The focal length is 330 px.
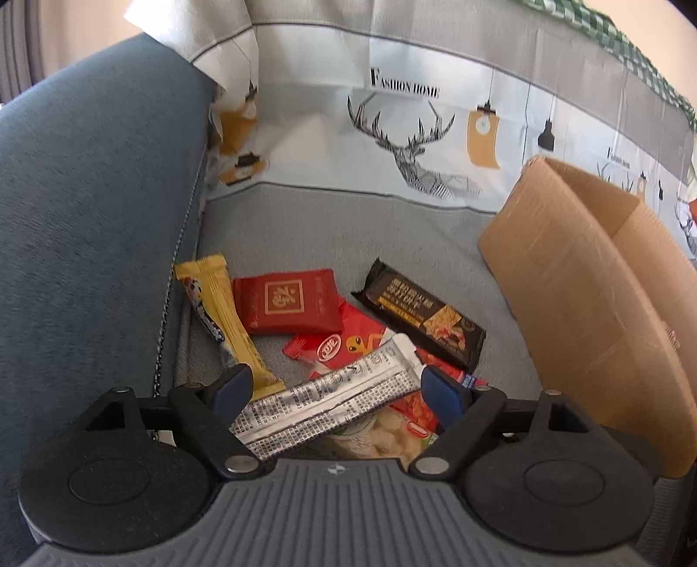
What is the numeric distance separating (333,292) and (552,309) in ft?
0.636

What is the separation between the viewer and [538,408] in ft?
0.251

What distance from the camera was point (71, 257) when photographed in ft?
0.296

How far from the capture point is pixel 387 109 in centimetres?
43.7

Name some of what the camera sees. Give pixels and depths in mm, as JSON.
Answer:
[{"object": "red square packet", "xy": [288, 301], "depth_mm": 233}, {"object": "silver foil packet", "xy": [331, 393], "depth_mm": 171}, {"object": "black cracker bar", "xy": [423, 314], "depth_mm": 248}, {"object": "yellow bar", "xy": [227, 319], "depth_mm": 203}, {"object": "open cardboard box", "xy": [588, 314], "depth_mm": 199}, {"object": "deer-print cloth", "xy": [414, 144], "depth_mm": 463}]

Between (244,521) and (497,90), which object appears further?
(497,90)

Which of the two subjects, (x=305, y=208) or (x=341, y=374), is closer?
(x=341, y=374)

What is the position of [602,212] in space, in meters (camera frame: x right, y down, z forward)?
(0.363, -0.108, 0.325)

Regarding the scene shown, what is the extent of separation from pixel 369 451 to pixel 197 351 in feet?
0.442

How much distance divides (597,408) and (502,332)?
0.393 ft

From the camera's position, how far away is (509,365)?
254mm

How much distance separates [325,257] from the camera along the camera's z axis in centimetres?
28.4

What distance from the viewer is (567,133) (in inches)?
19.51

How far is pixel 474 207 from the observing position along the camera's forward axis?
15.33 inches

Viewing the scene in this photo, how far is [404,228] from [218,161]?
24.5 cm

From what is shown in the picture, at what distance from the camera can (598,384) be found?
0.185 m

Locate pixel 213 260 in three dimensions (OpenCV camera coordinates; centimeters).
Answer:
(-9.5, -2.4, 23.4)

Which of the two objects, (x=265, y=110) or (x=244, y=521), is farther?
(x=265, y=110)
